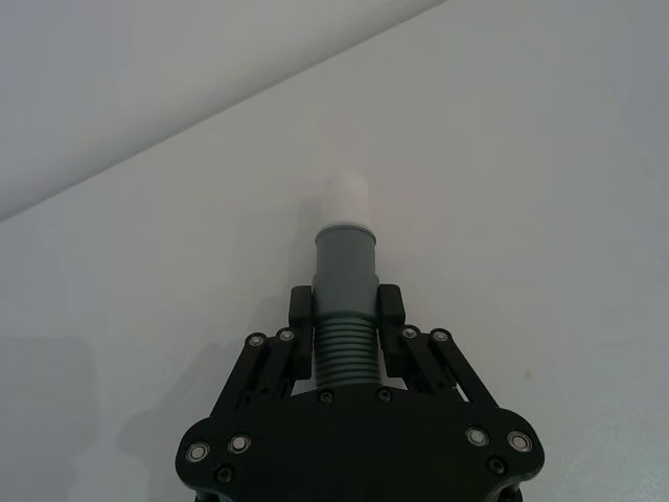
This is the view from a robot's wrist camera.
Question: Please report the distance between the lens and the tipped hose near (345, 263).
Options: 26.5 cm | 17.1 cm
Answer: 17.1 cm

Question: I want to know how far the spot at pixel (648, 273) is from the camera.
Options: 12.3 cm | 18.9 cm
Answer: 18.9 cm

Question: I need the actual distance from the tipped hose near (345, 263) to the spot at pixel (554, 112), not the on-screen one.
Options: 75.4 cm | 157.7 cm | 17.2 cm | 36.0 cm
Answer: 17.2 cm

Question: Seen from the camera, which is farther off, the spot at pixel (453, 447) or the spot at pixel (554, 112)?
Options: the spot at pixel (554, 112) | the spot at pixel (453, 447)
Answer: the spot at pixel (554, 112)

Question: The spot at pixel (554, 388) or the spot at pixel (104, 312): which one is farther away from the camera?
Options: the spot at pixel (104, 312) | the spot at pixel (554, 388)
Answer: the spot at pixel (104, 312)

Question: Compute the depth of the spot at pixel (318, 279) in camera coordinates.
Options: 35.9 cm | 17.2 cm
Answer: 17.2 cm

